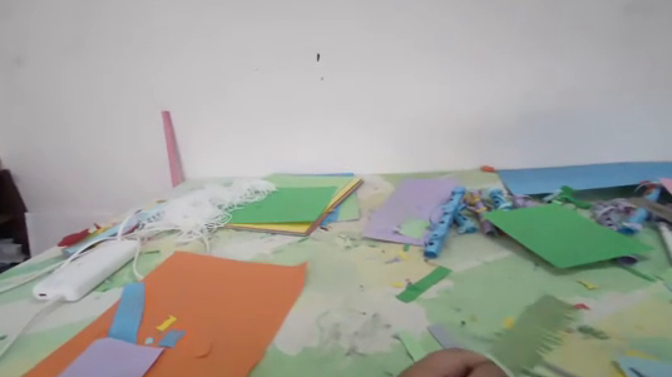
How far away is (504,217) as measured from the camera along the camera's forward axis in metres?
0.590

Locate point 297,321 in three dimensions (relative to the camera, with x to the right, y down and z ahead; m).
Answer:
(-0.042, 0.178, 0.418)

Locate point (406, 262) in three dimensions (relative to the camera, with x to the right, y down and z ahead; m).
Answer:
(0.083, 0.120, 0.521)

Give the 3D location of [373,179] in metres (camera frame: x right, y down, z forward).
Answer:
(0.078, -0.029, 0.888)

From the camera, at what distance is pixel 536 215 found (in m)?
0.596

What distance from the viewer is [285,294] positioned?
0.469 metres

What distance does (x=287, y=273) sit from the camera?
1.685 ft

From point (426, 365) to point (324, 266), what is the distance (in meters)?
0.281

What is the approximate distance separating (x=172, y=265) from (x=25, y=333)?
0.188 meters

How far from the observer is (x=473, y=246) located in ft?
1.813

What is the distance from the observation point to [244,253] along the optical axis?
571mm

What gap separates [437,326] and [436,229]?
19.5 cm

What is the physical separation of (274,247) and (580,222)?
1.341 feet

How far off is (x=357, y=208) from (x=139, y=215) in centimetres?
41.0

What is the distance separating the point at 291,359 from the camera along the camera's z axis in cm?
36.8

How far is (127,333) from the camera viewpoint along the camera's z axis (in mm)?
413

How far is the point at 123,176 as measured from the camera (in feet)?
4.557

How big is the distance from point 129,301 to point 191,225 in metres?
0.210
